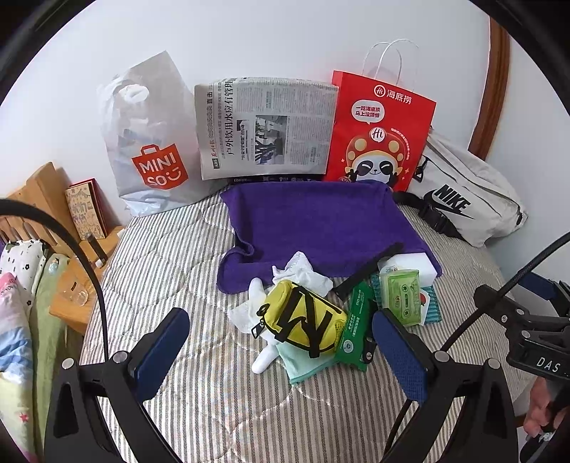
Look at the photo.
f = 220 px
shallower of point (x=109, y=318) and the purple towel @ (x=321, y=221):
Point (x=109, y=318)
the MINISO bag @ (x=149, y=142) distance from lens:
270 mm
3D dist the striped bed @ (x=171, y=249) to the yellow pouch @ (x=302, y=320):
257 mm
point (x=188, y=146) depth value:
319 mm
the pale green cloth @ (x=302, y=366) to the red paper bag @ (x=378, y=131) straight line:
451 mm
